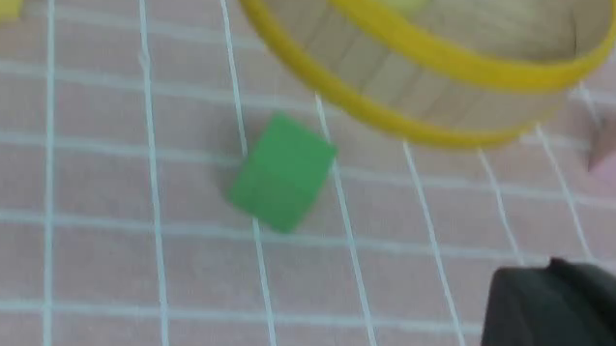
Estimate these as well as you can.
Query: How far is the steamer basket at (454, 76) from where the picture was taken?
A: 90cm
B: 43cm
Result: B
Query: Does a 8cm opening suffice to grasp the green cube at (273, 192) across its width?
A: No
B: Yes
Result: B
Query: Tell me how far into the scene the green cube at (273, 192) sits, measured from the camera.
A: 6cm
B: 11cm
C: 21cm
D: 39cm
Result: D
